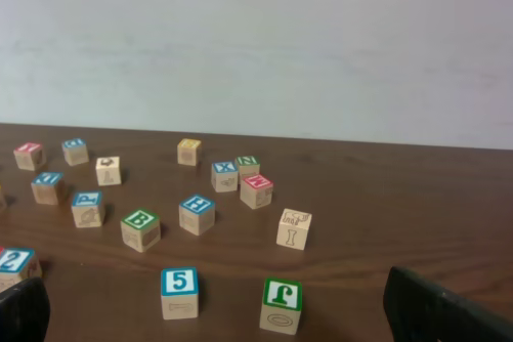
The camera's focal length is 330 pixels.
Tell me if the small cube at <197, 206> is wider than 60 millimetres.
No.
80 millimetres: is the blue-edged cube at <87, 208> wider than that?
No.
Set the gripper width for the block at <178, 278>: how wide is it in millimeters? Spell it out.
Twenty-nine millimetres.
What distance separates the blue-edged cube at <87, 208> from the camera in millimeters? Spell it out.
Three hundred sixty-seven millimetres.
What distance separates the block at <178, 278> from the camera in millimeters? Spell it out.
Two hundred seventy-nine millimetres.
